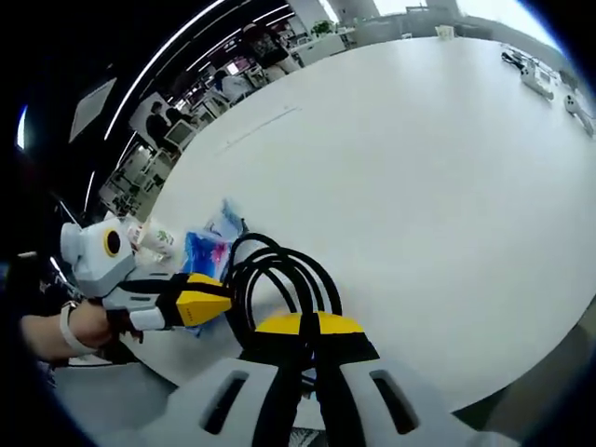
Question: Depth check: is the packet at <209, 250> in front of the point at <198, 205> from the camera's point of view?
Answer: yes

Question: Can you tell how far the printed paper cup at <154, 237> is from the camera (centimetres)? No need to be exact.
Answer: Estimated at 30 centimetres.

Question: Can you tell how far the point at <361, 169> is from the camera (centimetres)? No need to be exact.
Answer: The camera is 22 centimetres from the point at <361, 169>.

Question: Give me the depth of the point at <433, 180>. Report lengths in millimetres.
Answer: About 170 millimetres from the camera.

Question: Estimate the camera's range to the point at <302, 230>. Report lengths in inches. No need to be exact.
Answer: I'd estimate 9 inches.

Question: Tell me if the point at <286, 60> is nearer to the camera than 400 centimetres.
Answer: yes

